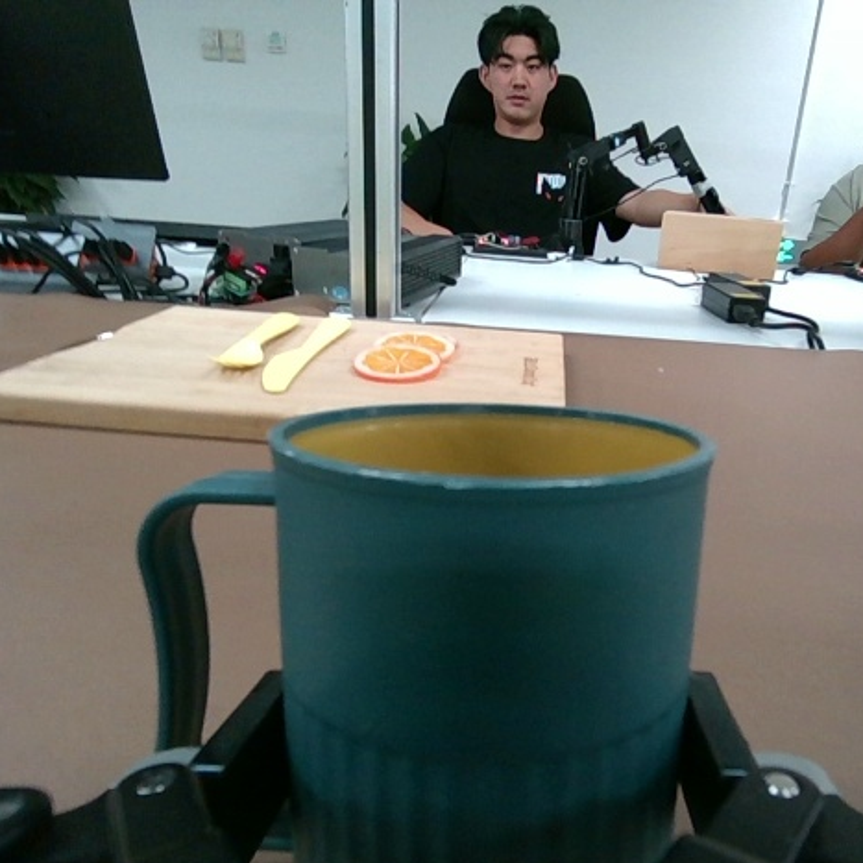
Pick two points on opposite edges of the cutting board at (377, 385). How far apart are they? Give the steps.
Actual span ≈ 32.6 cm
Opposite edges: (38, 360), (563, 399)
Span in the image = √((563 − 38)² + (399 − 360)²) = 526 px
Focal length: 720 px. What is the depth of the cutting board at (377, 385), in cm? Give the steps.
Distance from the camera = focal length × actual span / span in the image = 720 × 32.6 / 526 = 44.6 cm
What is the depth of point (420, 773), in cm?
10.3
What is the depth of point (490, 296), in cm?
88.0
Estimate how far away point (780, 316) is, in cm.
85.4
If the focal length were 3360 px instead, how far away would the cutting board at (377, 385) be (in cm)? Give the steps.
Distance from the camera = focal length × actual span / span in the image = 3360 × 32.6 / 526 = 208.2 cm
